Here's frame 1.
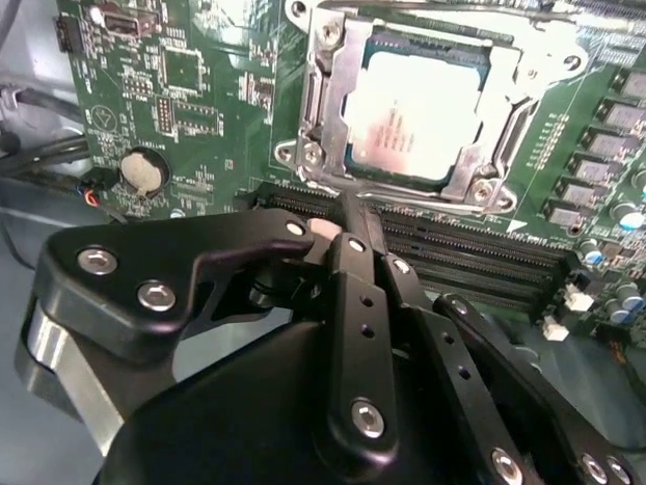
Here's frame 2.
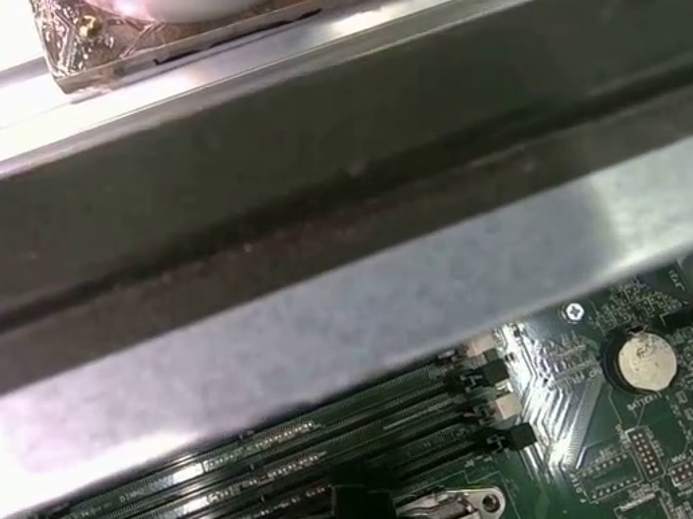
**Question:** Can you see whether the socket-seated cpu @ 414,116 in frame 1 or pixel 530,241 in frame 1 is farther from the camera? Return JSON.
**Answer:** {"answer": "pixel 530,241 in frame 1"}

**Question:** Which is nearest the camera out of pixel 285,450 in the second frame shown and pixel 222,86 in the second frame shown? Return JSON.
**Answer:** {"answer": "pixel 285,450 in the second frame shown"}

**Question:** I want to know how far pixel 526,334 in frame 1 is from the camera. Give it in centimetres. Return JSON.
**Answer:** {"answer_cm": 20.4}

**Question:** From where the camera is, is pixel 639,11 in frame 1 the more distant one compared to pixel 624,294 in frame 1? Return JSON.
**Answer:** {"answer": false}

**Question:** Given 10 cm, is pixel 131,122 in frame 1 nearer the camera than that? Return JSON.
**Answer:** {"answer": false}

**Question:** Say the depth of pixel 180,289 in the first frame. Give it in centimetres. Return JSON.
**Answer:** {"answer_cm": 7.3}

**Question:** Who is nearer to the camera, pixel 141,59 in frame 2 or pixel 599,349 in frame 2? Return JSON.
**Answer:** {"answer": "pixel 599,349 in frame 2"}

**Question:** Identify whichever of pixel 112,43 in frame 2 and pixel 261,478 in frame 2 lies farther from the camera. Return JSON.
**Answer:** {"answer": "pixel 112,43 in frame 2"}

